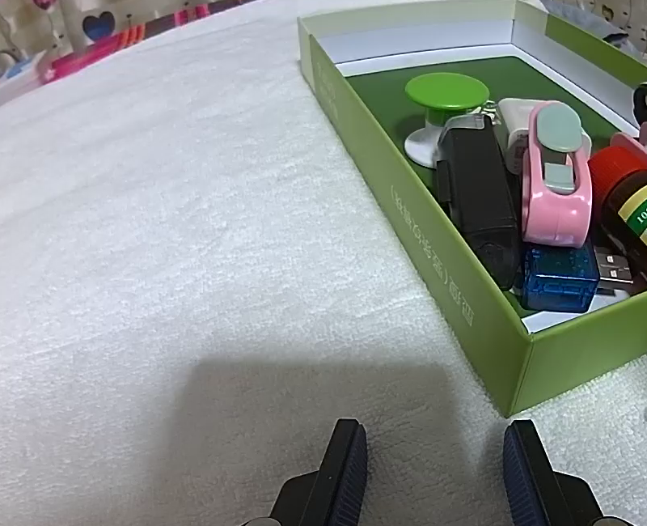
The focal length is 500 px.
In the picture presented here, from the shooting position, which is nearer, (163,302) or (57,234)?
(163,302)

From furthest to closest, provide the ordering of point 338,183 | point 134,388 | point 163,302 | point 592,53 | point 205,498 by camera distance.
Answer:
point 592,53 > point 338,183 > point 163,302 > point 134,388 > point 205,498

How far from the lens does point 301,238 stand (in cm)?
18.2

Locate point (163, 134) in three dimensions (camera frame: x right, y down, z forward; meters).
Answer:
(-0.091, -0.071, 0.263)

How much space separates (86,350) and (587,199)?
0.552ft

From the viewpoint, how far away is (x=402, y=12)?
274 millimetres

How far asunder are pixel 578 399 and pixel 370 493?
0.062 metres

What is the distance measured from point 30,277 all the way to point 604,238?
231mm

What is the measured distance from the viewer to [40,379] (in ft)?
0.509

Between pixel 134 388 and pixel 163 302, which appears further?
pixel 163 302

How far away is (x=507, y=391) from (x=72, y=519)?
12.7cm

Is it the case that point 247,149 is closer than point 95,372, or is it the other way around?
point 95,372

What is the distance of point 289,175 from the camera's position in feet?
0.694

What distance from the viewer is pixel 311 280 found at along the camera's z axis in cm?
16.6

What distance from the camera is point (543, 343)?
95mm

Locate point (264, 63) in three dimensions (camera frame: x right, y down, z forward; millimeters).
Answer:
(-43, -131, 310)

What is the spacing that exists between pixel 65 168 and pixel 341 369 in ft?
0.716

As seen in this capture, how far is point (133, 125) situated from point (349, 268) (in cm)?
18.8

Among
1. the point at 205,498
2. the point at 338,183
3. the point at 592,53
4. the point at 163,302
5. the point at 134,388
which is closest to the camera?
the point at 205,498

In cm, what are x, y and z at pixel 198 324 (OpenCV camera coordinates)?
(-4.2, 1.9, 16.0)

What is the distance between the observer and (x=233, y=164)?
225 mm

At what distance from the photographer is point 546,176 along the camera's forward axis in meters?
0.131

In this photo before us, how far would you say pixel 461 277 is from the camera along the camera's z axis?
0.393 ft
